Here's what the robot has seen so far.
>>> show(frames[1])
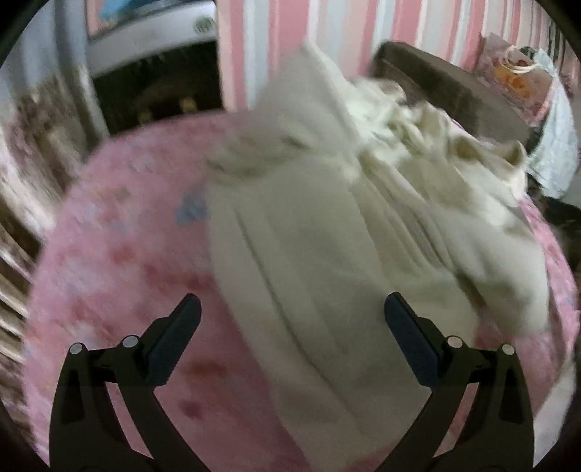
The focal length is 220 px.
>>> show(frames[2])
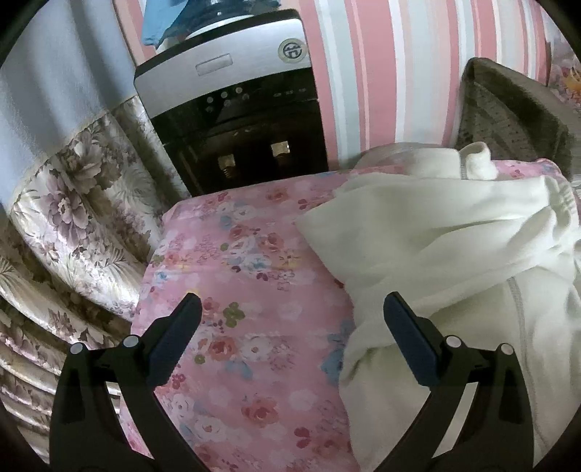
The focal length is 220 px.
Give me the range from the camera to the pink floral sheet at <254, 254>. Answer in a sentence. It's roughly 29.3cm from the lens.
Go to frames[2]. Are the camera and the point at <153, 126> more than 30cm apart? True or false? true
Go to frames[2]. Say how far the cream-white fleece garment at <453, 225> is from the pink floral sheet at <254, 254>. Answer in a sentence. My estimate is 24.8cm.
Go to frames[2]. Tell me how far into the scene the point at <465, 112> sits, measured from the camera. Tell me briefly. Roughly 59.6cm from the viewpoint.
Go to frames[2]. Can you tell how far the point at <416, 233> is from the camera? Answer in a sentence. It's 21.0cm away.
